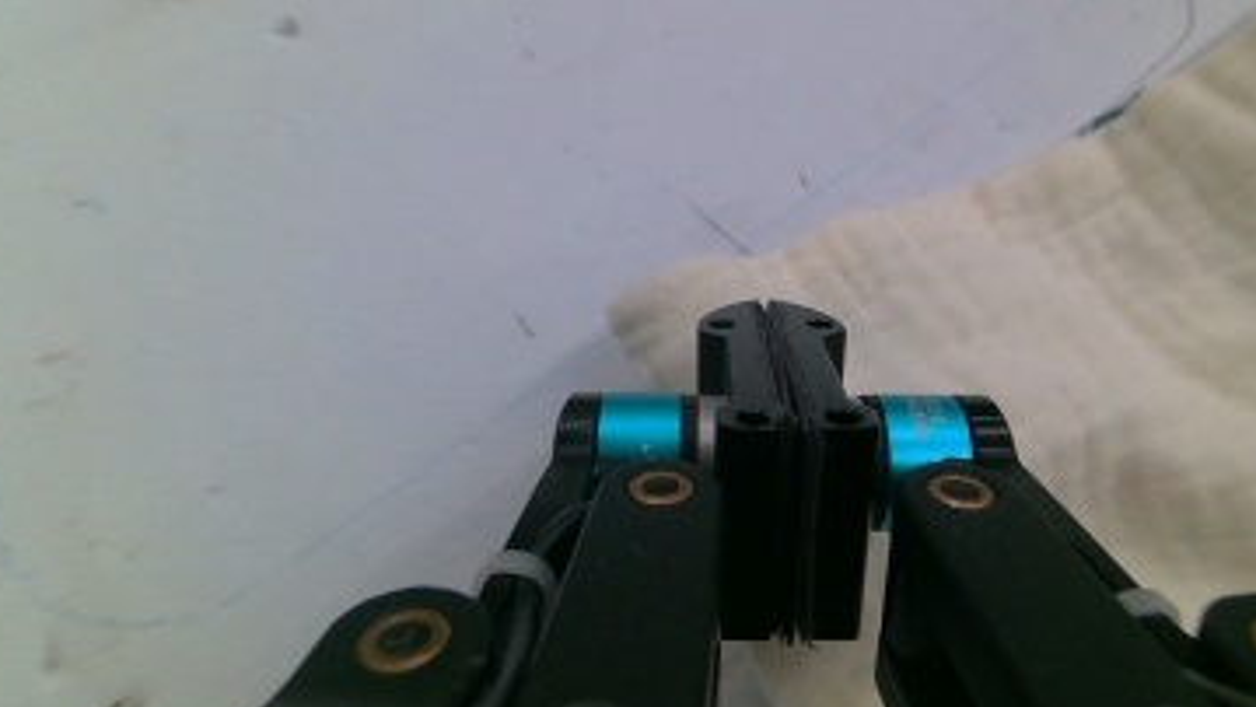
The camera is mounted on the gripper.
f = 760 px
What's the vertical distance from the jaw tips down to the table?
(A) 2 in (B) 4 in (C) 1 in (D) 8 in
C
